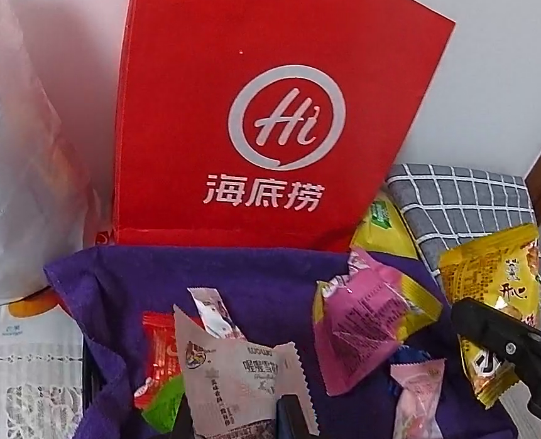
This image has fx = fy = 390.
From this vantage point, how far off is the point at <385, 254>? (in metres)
0.389 m
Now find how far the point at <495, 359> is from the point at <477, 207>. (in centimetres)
39.3 cm
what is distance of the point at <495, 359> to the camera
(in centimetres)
15.1 cm
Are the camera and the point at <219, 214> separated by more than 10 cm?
yep
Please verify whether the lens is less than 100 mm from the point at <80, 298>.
nope
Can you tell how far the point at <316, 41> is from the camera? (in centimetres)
23.4 cm
